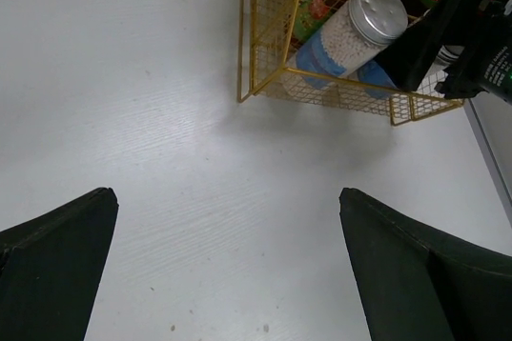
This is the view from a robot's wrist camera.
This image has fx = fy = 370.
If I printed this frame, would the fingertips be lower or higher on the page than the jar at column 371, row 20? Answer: Lower.
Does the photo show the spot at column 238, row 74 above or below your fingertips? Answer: Above.
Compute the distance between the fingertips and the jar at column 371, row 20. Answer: 24.7cm.
